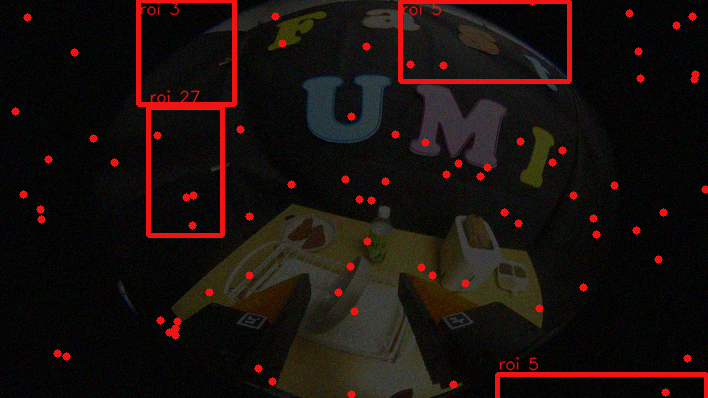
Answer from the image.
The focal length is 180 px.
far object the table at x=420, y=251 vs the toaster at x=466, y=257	the table
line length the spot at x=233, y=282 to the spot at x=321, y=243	32.3 centimeters
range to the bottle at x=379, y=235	45.7 centimeters
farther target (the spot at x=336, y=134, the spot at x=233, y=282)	the spot at x=336, y=134
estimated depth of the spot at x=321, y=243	57.1 centimeters
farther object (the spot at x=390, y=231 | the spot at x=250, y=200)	the spot at x=250, y=200
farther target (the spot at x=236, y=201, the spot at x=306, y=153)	the spot at x=236, y=201
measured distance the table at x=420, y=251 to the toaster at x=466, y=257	23.0 centimeters
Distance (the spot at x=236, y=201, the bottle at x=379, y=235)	88.2 centimeters
